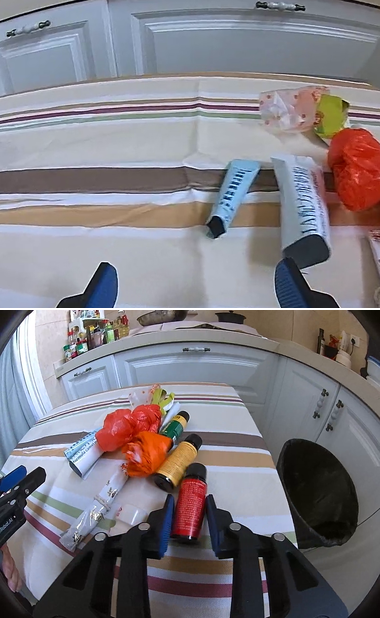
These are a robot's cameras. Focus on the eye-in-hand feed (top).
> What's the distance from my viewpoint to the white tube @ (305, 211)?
6.3 inches.
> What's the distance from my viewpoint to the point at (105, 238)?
7.3 inches.
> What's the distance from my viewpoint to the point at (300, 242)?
5.7 inches.
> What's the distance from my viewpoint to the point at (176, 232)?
7.4 inches.
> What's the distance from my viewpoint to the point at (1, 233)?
7.4 inches.
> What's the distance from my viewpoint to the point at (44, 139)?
11.9 inches.
